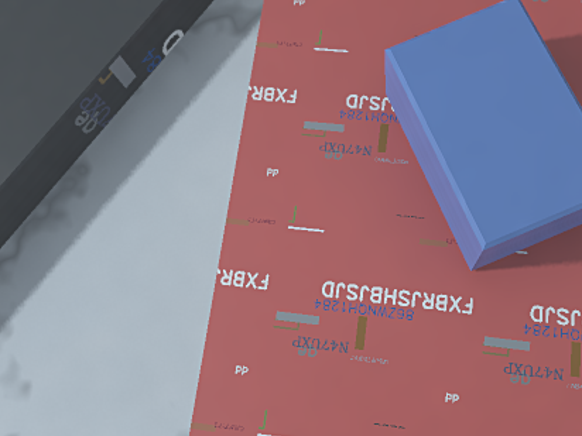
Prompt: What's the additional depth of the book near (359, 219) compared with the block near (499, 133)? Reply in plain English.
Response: Approximately 33 mm.

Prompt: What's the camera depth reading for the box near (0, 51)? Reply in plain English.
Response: 240 mm or so.

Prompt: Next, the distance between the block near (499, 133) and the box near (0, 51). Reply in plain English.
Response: Roughly 160 mm in a straight line.

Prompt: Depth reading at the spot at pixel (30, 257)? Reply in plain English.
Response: 247 mm from the camera.

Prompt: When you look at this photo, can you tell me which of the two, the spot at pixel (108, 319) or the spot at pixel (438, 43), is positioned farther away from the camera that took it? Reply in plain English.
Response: Probably the spot at pixel (108, 319).

